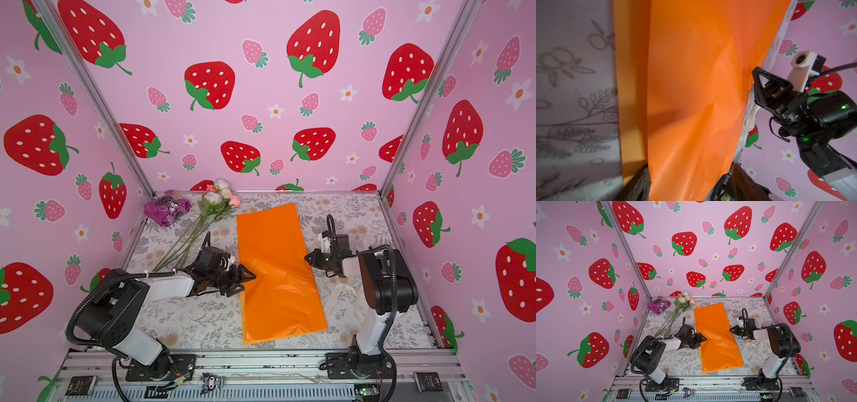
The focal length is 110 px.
Q: You're looking through the wrist camera. How would you move to aim straight at the sheet located at (692, 87)? I need it in metres. Answer in JSON. Positive means right and down.
A: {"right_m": 0.001, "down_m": -0.058}
Q: Forward distance along the tool axis, fingertips to the sheet located at (692, 87)? I need it in metres. Answer in JSON.
A: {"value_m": 0.029}
